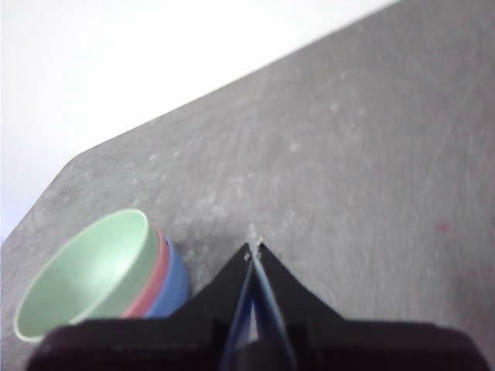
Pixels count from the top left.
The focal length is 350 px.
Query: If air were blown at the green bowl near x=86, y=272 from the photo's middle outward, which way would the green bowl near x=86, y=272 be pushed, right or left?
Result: left
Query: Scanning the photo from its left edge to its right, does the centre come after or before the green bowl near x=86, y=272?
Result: after
